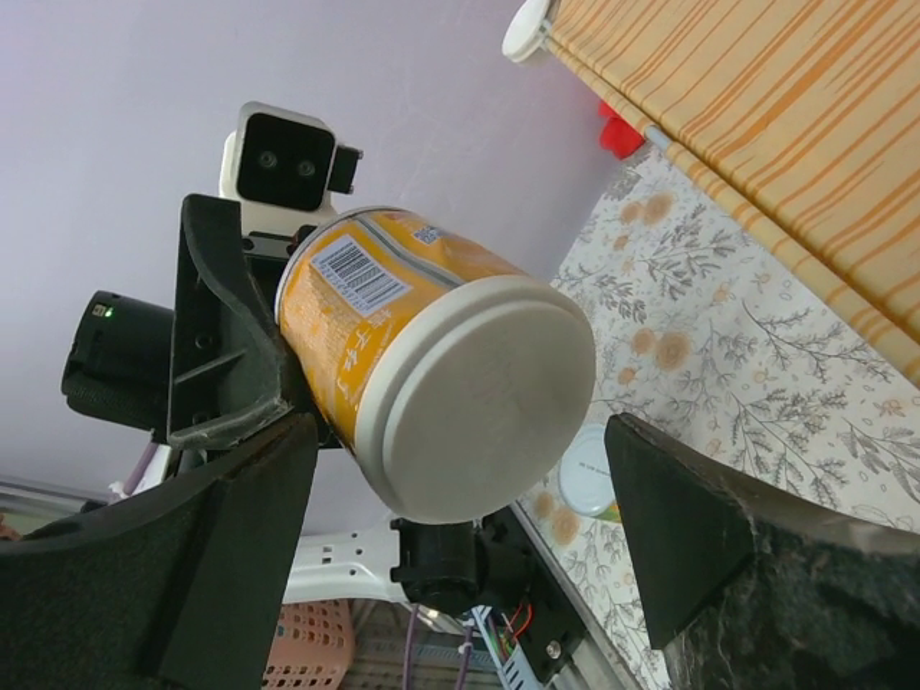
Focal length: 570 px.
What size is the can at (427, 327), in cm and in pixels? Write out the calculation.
True span ~ 9.3 cm
Endpoints: (350, 213), (533, 482)
Span in the image = sqrt((533 - 350)**2 + (482 - 213)**2) = 325 px
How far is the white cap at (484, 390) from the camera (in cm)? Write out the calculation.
True span ~ 6.3 cm
Endpoints: (380, 495), (573, 302)
Span in the image = sqrt((573 - 380)**2 + (495 - 302)**2) = 273 px
Distance = focal length * true span / span in the image = 570 * 6.3 / 273 = 13.2 cm
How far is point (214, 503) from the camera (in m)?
0.088
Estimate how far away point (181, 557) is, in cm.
7.7
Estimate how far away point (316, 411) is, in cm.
15.6
